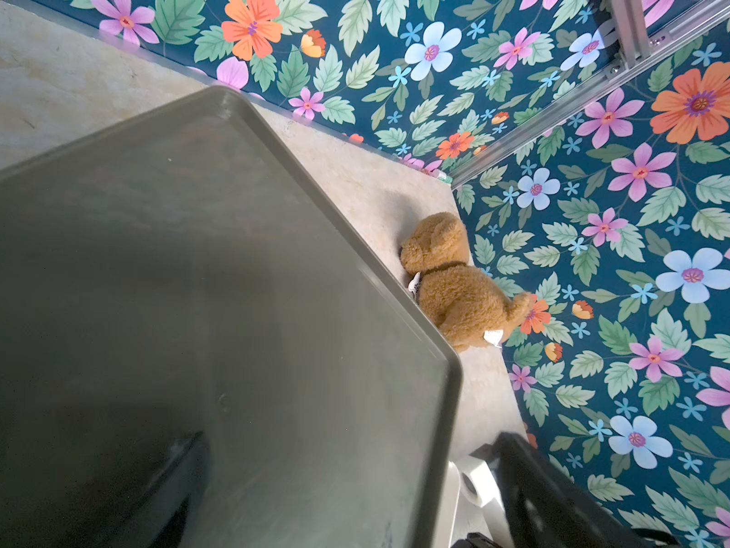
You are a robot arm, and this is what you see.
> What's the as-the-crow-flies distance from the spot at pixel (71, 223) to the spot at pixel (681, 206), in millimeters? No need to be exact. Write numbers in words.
eight hundred nine millimetres
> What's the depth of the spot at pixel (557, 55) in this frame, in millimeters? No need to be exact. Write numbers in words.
five hundred fifty-two millimetres
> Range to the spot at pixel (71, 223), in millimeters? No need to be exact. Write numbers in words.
ninety-eight millimetres
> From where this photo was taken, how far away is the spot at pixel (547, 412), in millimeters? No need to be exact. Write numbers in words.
seven hundred six millimetres
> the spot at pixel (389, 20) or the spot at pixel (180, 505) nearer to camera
the spot at pixel (180, 505)
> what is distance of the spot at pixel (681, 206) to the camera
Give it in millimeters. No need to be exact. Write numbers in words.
five hundred fifty-seven millimetres
